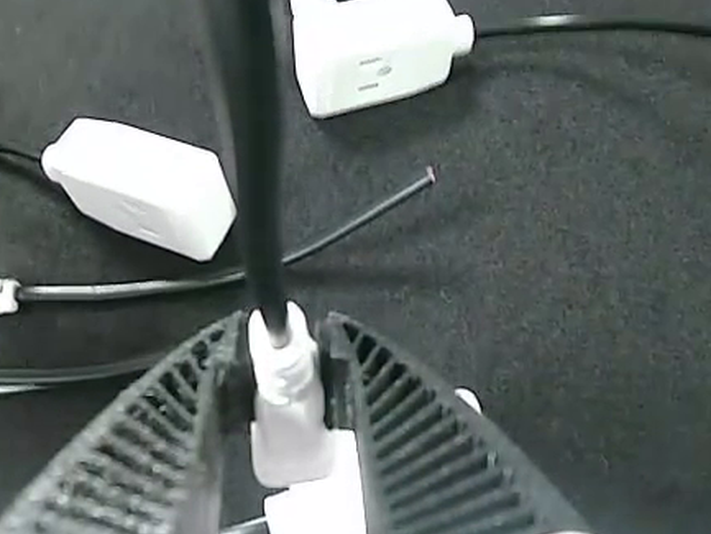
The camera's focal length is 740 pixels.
Of the white plug at x=289, y=424 and point x=504, y=354, the one in front from the camera's view is the white plug at x=289, y=424.
Of point x=186, y=55 and point x=104, y=455, the one in front from the camera's view is point x=104, y=455.
Of point x=183, y=58 and point x=194, y=511, the one in front from the camera's view is point x=194, y=511.
Of point x=261, y=247 and point x=36, y=18, the one in front from the camera's view is point x=261, y=247.
The vector from point x=104, y=455 to the white plug at x=289, y=424 has a length of 3.6 cm.
